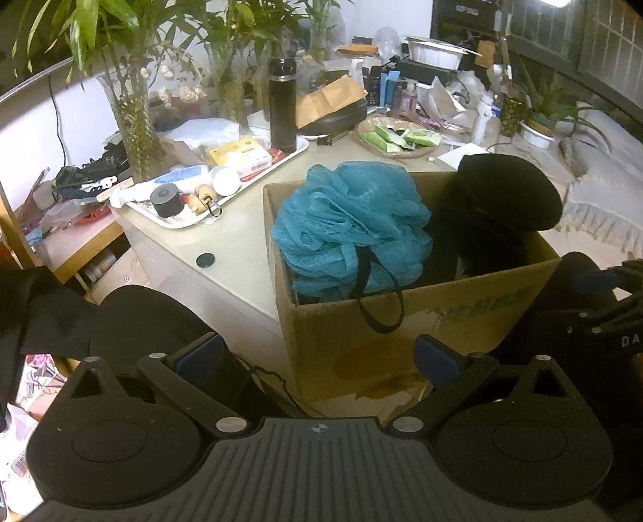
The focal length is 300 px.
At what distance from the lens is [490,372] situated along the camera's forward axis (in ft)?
0.26

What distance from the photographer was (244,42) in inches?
21.26

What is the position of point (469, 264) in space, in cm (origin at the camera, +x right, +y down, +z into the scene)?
(14.4, -0.3, 26.0)

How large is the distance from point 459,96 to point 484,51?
1.604ft

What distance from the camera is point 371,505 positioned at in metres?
0.04

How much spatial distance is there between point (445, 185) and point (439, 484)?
348mm

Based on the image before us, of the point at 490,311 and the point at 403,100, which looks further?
the point at 403,100

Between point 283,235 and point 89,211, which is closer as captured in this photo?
point 283,235

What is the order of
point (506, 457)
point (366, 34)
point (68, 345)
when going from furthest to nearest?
point (366, 34)
point (68, 345)
point (506, 457)

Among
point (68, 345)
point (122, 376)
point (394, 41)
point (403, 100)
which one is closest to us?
point (122, 376)

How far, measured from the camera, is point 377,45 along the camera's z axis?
40.57 inches

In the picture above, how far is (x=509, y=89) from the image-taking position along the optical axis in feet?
1.74

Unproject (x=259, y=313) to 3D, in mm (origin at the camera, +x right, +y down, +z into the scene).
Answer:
(-81, 63, 401)

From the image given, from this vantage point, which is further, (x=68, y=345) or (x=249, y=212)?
(x=249, y=212)

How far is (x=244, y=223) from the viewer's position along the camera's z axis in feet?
1.68

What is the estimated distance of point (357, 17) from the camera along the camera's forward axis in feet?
4.14

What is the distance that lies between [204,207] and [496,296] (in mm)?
467

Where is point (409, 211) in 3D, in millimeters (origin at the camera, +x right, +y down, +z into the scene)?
(66, -41, 208)

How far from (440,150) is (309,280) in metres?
0.71

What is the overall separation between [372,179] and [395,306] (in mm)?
86

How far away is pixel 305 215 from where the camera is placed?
200 millimetres

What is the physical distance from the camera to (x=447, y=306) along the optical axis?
212 mm
